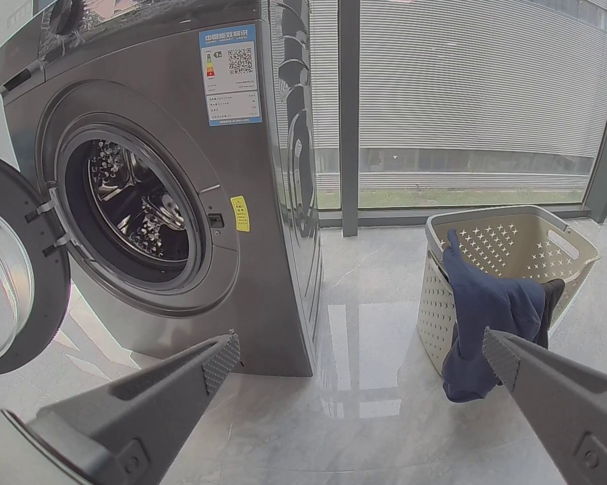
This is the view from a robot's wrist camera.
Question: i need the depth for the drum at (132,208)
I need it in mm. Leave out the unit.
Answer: 687

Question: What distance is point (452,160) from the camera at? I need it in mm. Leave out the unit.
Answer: 1013

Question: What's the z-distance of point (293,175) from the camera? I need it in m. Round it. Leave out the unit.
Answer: 0.41

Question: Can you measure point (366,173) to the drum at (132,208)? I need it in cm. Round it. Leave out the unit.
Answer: 91

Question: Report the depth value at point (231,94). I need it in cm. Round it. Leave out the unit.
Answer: 27

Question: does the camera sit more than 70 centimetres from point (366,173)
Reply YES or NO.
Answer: YES

